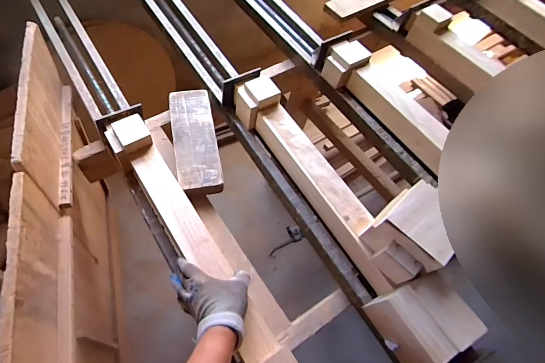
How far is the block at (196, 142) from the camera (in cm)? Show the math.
Edges: (189, 90), (203, 194)
True size ≈ 28.2 cm
Size in the image = √((203 - 189)² + (194 - 90)²) = 105 px
Focal length ≈ 320 px
Depth = focal length · true size / size in the image = 320 · 28.2 / 105 = 85.9 cm
